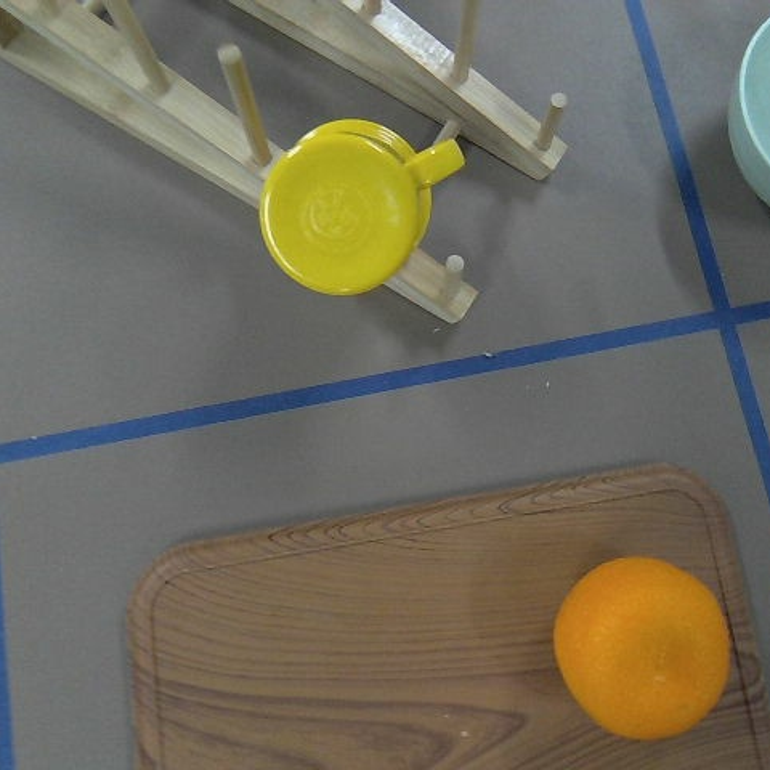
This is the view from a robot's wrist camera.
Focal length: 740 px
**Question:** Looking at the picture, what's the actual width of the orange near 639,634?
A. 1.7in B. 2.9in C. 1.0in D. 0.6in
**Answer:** B

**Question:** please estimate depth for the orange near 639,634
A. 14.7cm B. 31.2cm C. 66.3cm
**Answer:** B

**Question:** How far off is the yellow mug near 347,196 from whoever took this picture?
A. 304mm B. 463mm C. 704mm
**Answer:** A

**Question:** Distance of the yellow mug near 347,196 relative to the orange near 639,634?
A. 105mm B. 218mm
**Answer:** B

